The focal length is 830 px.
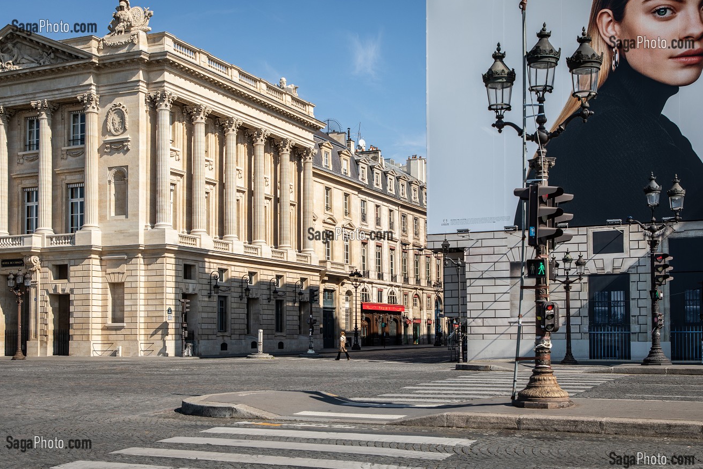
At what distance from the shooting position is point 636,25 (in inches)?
1424

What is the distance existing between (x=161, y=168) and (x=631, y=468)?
44629 millimetres

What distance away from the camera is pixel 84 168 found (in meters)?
51.8

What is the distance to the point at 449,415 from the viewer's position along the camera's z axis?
1294 cm

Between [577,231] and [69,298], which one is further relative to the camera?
[69,298]

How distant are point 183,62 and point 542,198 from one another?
4127 centimetres

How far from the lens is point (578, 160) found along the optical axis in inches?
1433

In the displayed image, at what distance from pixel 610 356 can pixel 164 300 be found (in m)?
26.4

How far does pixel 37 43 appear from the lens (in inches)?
2053

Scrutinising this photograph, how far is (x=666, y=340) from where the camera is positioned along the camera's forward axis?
34.6 meters

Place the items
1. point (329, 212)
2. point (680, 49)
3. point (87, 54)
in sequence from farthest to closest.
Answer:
point (329, 212)
point (87, 54)
point (680, 49)

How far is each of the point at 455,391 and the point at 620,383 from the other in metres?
5.20

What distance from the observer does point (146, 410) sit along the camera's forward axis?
15.8m

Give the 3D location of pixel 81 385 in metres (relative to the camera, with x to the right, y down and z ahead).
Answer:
(-7.40, 4.14, 22.62)

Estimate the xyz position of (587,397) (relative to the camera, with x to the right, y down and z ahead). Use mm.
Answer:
(4970, 3423, 17427)

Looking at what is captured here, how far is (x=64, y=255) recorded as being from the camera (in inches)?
2005

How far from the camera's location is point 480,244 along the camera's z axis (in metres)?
37.0

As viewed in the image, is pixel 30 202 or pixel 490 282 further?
pixel 30 202

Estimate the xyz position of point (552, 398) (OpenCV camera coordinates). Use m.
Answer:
(3.30, 2.70, 13.61)

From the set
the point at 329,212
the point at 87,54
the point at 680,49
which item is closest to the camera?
the point at 680,49

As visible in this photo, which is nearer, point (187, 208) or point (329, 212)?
point (187, 208)

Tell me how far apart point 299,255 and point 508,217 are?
31.0m

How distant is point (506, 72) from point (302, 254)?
168 feet
